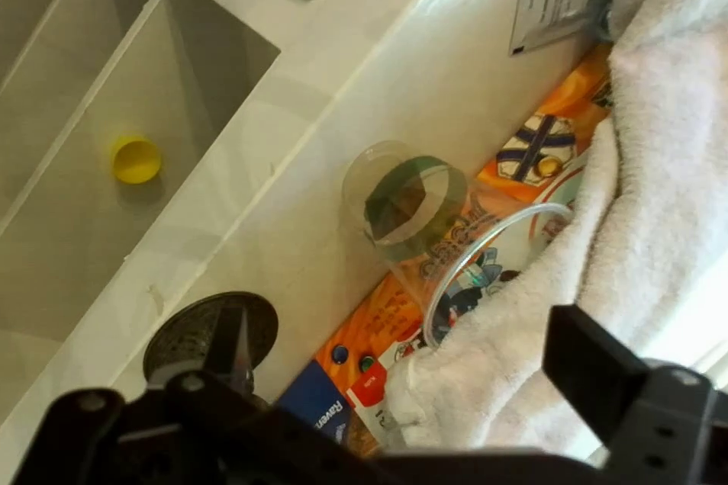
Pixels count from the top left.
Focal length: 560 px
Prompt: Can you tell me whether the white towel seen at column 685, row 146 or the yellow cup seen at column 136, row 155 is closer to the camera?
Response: the white towel

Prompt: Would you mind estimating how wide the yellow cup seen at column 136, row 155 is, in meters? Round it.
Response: 0.06 meters

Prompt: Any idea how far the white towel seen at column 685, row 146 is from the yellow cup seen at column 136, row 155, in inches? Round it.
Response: 21 inches

